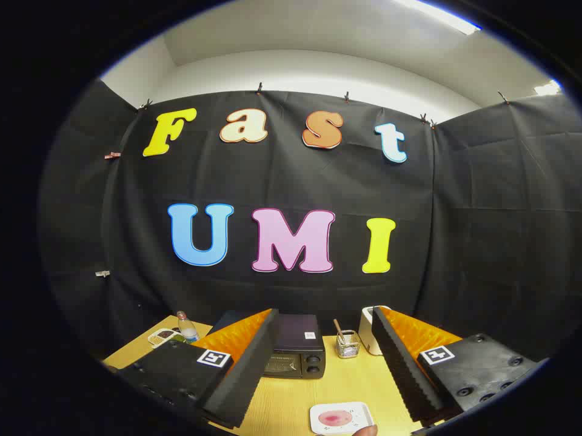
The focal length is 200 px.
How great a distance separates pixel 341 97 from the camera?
2.710ft

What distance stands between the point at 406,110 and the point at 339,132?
545 millimetres

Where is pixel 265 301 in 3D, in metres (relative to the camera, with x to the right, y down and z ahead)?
(-0.126, 0.411, 0.770)

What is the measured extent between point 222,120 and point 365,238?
93.2 cm

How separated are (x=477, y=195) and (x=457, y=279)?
20.05 inches

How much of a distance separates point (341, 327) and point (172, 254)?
0.884 meters

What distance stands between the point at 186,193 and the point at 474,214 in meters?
1.356

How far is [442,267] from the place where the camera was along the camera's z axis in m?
0.745

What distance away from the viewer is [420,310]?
784 mm

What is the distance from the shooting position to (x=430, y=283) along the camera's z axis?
0.769 metres

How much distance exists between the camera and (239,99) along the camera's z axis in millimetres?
806

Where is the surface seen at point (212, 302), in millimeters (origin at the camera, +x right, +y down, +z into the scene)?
(-381, 432, 764)

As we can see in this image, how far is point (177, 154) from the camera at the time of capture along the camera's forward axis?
787 mm

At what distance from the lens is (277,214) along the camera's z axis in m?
0.788

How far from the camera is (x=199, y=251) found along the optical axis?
776 millimetres

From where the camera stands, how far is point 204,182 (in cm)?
78.7

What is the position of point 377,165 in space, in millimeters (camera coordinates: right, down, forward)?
(391, -285, 814)

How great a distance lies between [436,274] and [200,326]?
4.141 ft
